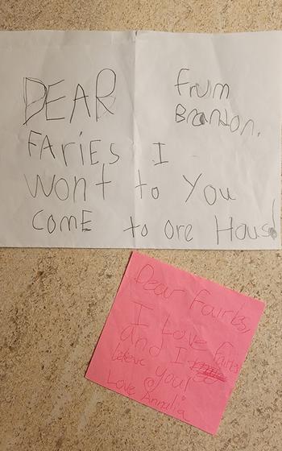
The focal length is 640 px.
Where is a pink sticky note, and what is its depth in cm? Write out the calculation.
Pixel: (175, 342)
Endpoints: (120, 286), (228, 397)
Apparent size = sqrt((228 - 120)^2 + (397 - 286)^2) = 155 px
True size ≈ 8.4 cm
Distance = focal length * true size / apparent size = 640 * 8.4 / 155 = 34.7 cm
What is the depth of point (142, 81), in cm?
34.8
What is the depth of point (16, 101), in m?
0.349
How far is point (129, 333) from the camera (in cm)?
34.8
